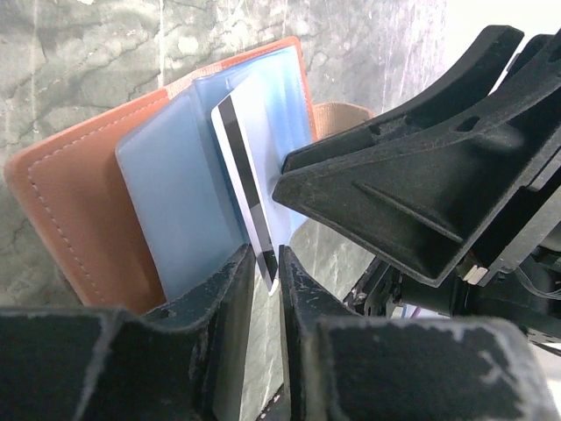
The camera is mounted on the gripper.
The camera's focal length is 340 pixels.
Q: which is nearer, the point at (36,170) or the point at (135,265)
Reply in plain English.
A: Depth-wise, of the point at (36,170) and the point at (135,265), the nearer is the point at (36,170).
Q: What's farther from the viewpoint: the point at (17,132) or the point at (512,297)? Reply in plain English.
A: Of the two, the point at (17,132) and the point at (512,297), the farther is the point at (512,297).
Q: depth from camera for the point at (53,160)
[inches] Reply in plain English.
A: The point at (53,160) has a depth from the camera of 3.7 in.
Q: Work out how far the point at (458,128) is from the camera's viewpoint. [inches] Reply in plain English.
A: In camera coordinates, the point at (458,128) has a depth of 4.8 in.
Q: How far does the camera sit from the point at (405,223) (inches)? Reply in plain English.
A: The point at (405,223) has a depth from the camera of 5.7 in.
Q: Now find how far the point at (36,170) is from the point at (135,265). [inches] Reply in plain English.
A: A string stretched from the point at (135,265) to the point at (36,170) would measure 1.7 in.
